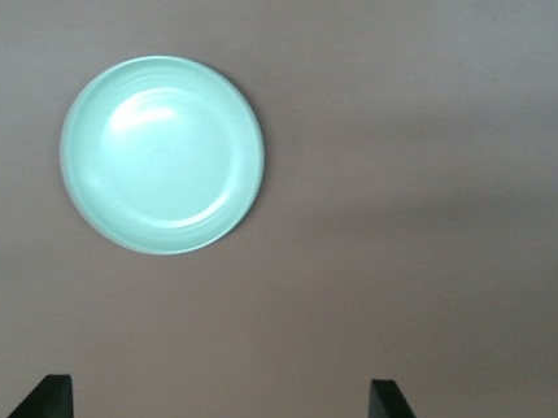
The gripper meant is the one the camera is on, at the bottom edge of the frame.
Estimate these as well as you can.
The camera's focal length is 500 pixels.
Question: Horizontally speaking, is the pale mint-green plate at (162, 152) right of the tool tip?
[a] Yes
[b] No
Answer: b

Question: What's the approach-axis offset to the pale mint-green plate from the fingertips?
[a] 370 millimeters
[b] 580 millimeters
Answer: a

Question: Do the fingers need to come up or go down in the wrist cam's view to aim at the pale mint-green plate?
[a] up
[b] down
Answer: a

